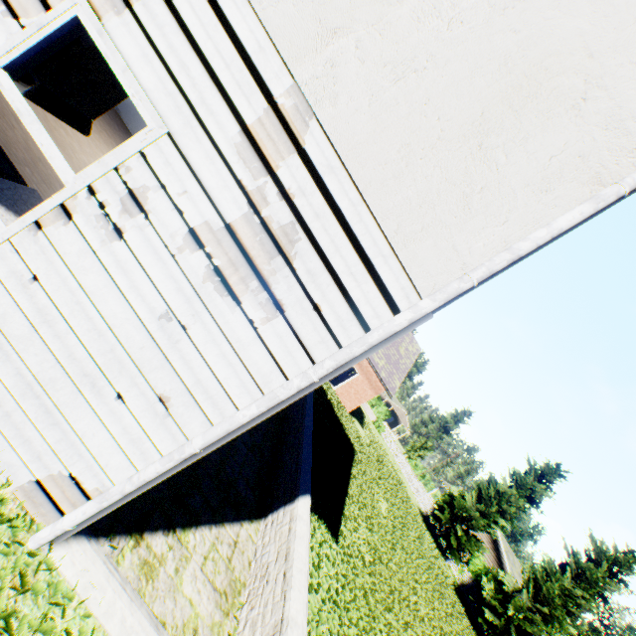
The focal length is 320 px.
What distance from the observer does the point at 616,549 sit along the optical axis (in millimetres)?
19156

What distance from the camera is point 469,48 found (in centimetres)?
217

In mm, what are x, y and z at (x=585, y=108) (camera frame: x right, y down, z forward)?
(1869, -1460, 2219)

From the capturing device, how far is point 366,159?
2248mm

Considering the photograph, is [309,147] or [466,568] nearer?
[309,147]

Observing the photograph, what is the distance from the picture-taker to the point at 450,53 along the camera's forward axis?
7.14 ft

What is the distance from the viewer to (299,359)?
2.40 meters

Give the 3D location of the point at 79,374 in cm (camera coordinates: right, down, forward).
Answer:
(-181, 42, 240)

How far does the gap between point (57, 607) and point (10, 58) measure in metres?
3.92

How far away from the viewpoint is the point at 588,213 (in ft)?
7.11

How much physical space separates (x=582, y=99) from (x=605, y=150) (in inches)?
15.2

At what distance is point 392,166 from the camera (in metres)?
2.25

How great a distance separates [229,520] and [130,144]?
4810 millimetres

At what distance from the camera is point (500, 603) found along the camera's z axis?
19.4m

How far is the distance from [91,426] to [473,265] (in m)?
3.13

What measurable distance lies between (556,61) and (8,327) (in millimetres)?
4345

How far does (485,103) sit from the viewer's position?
7.25ft

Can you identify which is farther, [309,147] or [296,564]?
[296,564]

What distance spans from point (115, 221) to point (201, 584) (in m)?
3.94

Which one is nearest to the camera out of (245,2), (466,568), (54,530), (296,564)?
(245,2)

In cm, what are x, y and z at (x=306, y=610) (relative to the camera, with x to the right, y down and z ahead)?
(-13, 336, 365)

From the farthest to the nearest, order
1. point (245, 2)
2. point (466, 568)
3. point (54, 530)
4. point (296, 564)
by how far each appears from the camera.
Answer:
point (466, 568) > point (296, 564) > point (54, 530) > point (245, 2)

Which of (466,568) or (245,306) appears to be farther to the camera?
(466,568)
